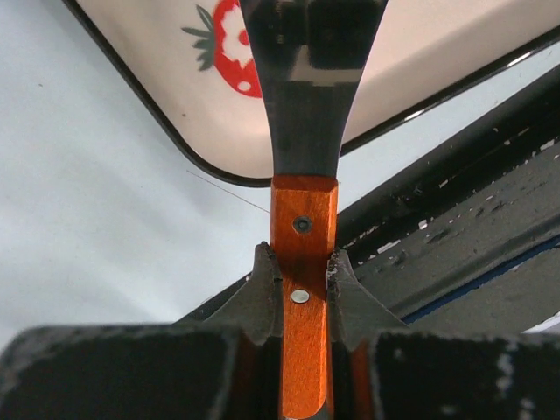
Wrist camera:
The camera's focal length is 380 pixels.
Relative to the camera, the spot at pixel (499, 97) sits at a depth of 17.6 cm.
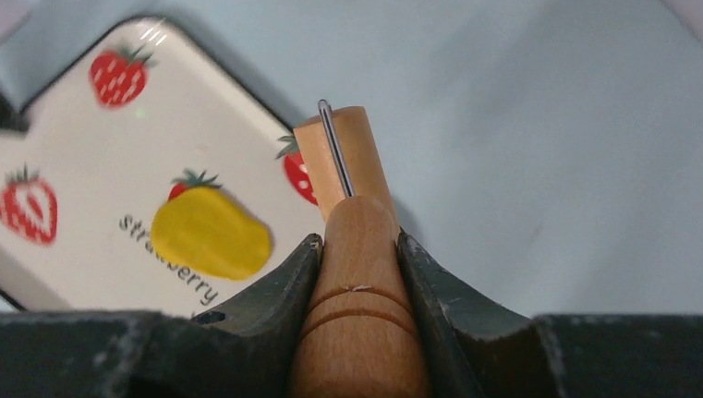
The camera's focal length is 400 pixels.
Relative to the camera, the spot at pixel (527, 90) sits at a depth of 41.9 cm.
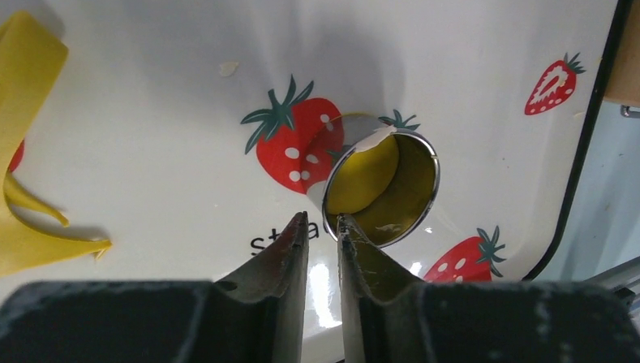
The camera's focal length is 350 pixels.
Relative to the camera, the spot at pixel (186, 304) sits at a depth of 3.4 cm.
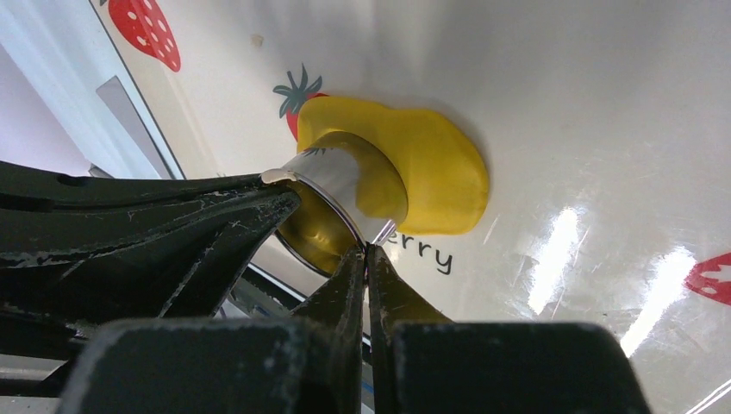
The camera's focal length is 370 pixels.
Relative to the camera, the spot at pixel (616, 28) sits at a depth of 8.5 cm.
